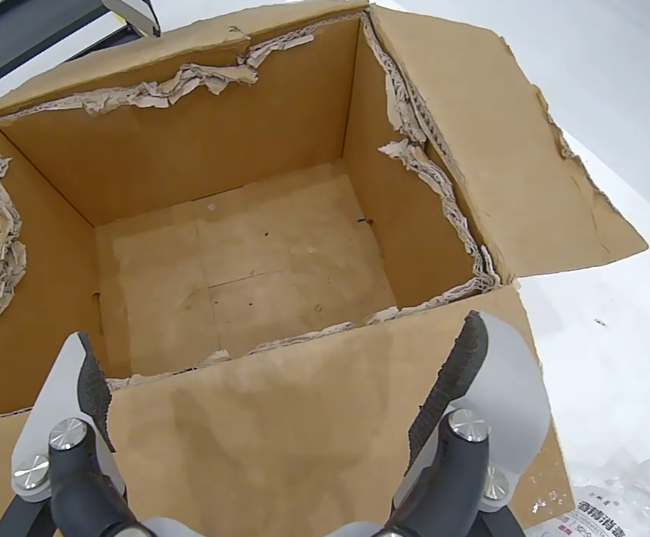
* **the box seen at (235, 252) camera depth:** 37.4 centimetres.
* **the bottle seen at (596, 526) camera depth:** 24.7 centimetres.
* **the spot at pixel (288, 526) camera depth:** 16.8 centimetres.
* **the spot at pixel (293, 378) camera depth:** 18.3 centimetres.
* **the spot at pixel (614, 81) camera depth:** 141.2 centimetres.
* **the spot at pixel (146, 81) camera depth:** 27.8 centimetres.
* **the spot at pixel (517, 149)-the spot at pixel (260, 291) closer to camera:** The spot at pixel (517, 149).
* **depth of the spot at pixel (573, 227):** 24.2 centimetres.
